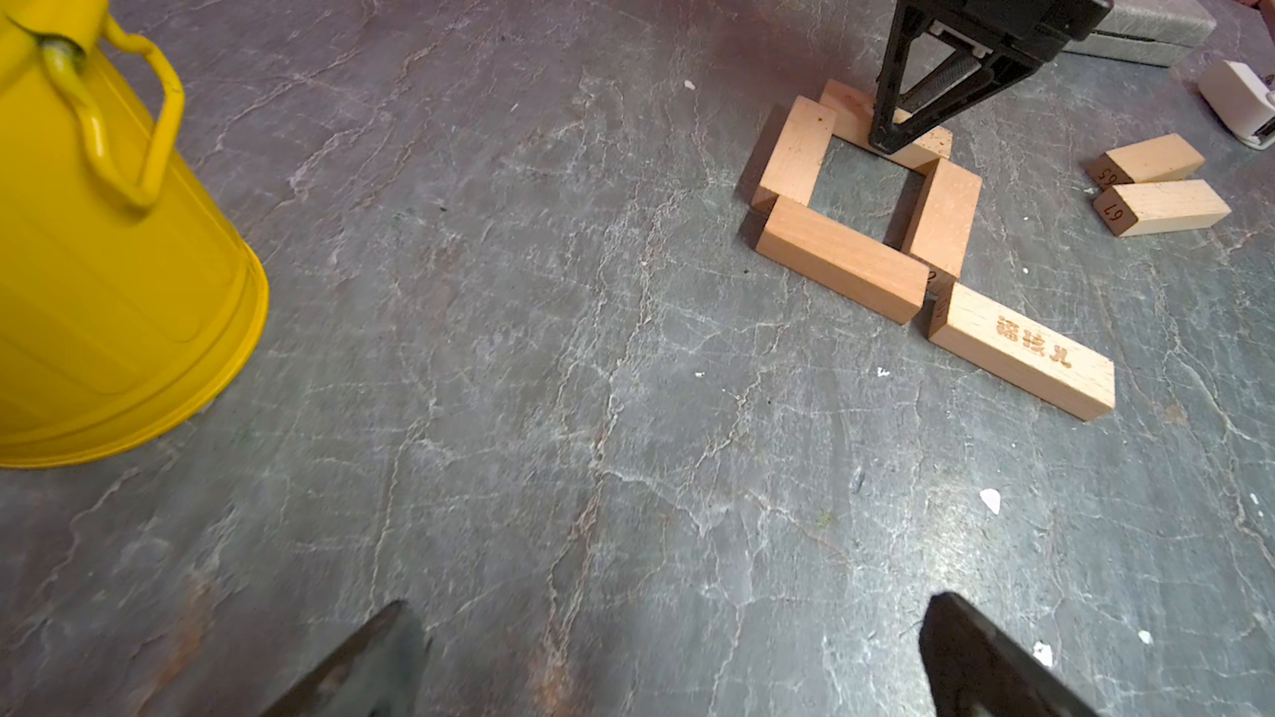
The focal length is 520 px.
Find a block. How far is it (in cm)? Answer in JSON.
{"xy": [977, 329], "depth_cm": 22.5}
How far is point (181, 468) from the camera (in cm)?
15.8
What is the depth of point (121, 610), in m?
0.140
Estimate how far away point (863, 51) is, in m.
0.344
